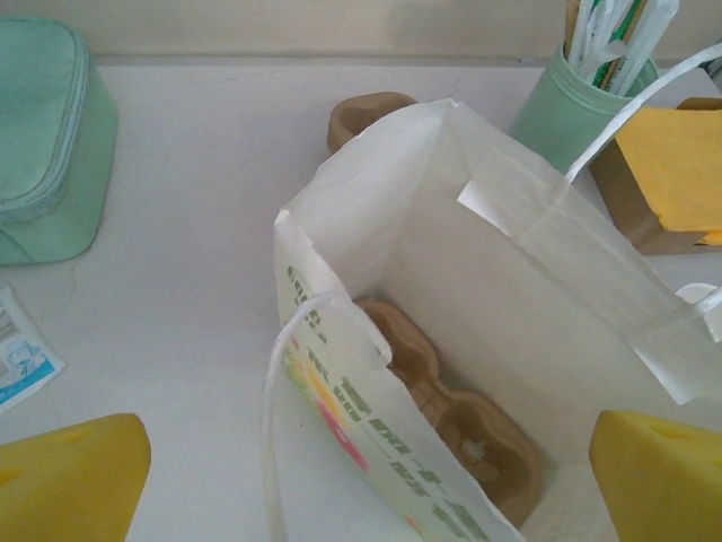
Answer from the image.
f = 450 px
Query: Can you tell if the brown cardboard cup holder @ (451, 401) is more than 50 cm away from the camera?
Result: No.
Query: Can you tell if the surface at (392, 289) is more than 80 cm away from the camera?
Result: No.
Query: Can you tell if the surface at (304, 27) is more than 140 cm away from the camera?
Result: No.
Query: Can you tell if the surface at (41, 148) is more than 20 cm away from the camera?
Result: Yes.
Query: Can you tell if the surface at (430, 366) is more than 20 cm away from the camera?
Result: Yes.
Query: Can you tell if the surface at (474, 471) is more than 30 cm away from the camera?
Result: Yes.
